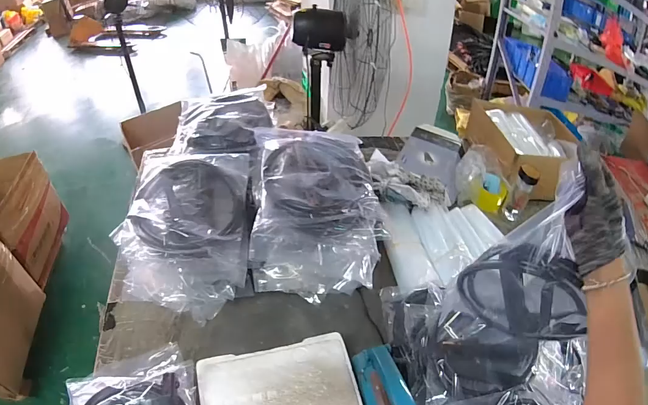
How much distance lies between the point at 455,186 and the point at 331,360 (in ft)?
2.18

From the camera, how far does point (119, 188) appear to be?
210.6cm

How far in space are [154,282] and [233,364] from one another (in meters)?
0.26

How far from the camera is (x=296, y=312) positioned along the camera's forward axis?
77.7 cm

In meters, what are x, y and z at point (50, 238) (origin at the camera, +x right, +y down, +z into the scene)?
(-1.403, 0.147, 1.572)

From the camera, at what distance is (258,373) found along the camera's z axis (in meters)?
0.63

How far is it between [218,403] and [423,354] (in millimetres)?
379

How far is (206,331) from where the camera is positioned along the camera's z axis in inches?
29.13

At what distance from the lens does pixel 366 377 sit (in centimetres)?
63.2

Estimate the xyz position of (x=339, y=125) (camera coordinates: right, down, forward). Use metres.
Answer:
(0.057, -0.247, 1.201)

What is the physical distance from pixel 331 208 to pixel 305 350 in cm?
26.8

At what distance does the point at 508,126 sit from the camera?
124.1cm

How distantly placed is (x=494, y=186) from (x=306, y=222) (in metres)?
0.68

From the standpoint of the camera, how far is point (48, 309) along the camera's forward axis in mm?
1449

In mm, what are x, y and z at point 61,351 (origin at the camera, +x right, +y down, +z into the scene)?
(-1195, 680, 1326)

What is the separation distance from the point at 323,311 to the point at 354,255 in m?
0.15

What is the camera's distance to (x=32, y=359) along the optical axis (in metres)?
1.25

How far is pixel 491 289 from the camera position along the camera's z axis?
477 millimetres
